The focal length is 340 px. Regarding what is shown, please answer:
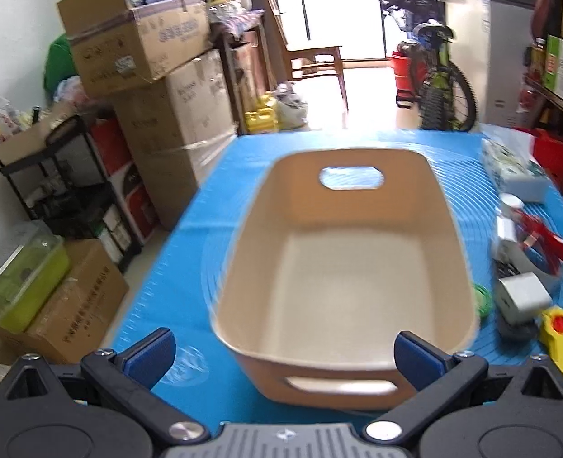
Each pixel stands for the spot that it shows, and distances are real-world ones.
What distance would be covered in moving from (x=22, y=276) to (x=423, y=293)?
1.031 meters

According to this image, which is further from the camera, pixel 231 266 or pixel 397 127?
pixel 397 127

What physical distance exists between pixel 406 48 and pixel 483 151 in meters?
1.808

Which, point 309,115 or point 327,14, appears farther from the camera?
point 327,14

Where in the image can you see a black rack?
(60, 187)

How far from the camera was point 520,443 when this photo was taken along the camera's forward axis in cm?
4.2

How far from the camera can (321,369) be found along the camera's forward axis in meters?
0.206

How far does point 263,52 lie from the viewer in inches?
75.78

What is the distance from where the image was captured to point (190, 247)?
0.514 meters

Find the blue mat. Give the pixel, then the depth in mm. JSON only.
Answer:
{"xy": [204, 227], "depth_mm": 548}

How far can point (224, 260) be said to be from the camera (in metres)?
0.479

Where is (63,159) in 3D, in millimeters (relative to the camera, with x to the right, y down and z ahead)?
(-823, -276, 1068)

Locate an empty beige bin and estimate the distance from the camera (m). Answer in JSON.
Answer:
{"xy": [344, 274], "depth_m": 0.414}

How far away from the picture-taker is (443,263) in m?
0.311

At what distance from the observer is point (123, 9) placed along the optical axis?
0.709 m

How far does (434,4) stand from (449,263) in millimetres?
1419

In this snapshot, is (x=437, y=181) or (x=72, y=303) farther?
(x=72, y=303)

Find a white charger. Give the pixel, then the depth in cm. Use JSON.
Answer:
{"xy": [522, 298], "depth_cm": 27.6}

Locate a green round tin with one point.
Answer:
(482,300)

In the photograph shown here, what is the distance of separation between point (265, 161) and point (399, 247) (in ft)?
1.179

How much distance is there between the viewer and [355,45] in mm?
2933

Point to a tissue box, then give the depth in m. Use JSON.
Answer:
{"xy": [513, 169], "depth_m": 0.451}

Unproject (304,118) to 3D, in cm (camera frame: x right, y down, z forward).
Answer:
(13.5, -65.8, 194.0)
